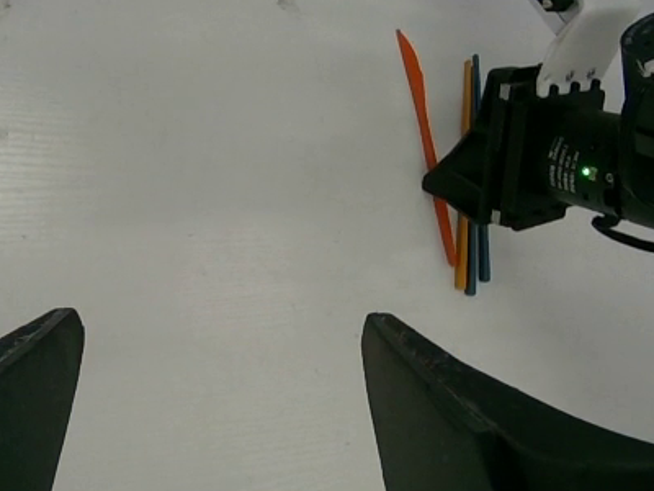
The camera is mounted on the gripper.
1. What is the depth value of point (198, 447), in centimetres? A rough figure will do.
39 centimetres
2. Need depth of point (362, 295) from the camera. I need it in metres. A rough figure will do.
0.46 metres
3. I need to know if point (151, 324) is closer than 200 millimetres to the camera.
nope
